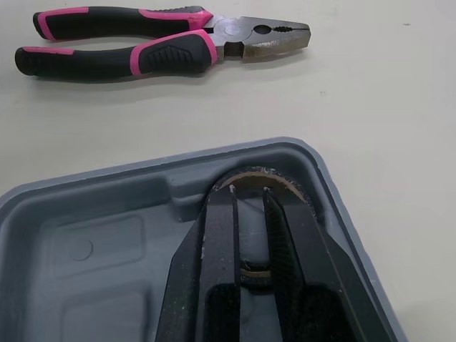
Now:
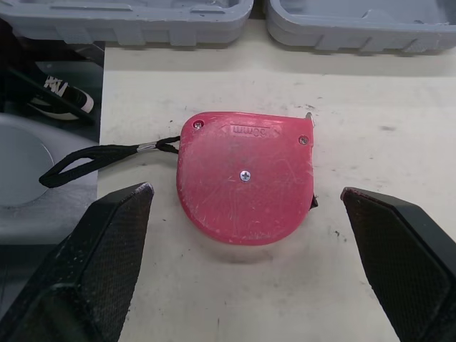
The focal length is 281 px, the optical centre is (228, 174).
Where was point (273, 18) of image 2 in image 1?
out of view
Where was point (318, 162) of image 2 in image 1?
out of view
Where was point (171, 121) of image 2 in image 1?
out of view
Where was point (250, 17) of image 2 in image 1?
out of view
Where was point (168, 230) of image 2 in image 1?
out of view
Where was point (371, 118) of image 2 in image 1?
out of view
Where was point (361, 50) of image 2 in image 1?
out of view
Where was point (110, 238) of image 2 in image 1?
on the gripper
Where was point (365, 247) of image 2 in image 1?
on the gripper
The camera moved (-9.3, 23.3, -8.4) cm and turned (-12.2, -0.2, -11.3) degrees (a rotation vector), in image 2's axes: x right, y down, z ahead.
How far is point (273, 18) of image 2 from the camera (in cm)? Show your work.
Same point in image 1: out of view, so can't triangulate
Depth by eye ≈ 13.7 cm
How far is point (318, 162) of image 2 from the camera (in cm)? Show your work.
Same point in image 1: out of view, so can't triangulate
Depth by eye ≈ 13.4 cm
